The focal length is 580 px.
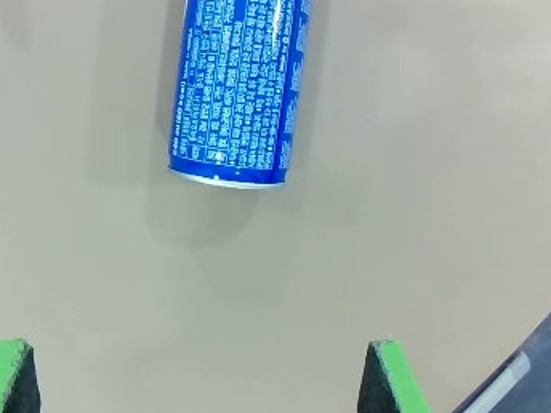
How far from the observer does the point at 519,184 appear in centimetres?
32.5

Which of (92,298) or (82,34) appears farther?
(92,298)

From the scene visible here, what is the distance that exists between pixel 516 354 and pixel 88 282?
1404 millimetres

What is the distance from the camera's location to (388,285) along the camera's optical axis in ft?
1.044

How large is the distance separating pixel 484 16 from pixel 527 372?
4.617 feet

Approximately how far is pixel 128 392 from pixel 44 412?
0.050 metres

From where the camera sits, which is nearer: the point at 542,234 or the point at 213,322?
the point at 213,322

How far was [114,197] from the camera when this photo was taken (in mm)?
273

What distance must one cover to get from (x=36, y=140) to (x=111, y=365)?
4.90 inches

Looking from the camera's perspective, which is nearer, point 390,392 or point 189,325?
point 390,392

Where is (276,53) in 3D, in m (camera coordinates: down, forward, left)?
(-0.060, 0.223, -0.001)

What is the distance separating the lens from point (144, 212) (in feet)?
0.913

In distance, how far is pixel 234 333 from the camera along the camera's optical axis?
0.303 metres

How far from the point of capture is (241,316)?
301 mm

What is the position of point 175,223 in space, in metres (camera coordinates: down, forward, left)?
(0.008, 0.283, 0.049)

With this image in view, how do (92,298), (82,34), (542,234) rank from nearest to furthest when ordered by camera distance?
1. (82,34)
2. (92,298)
3. (542,234)

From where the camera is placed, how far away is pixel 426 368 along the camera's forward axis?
33.7 cm

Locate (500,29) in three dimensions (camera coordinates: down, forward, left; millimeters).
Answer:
(-99, 302, -129)

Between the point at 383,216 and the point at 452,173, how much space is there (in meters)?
0.047

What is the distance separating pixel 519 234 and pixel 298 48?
0.623 feet

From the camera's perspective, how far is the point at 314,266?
0.305 m

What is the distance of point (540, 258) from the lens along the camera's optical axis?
1.117 feet

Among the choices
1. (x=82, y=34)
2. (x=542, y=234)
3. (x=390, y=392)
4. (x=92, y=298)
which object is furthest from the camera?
(x=542, y=234)
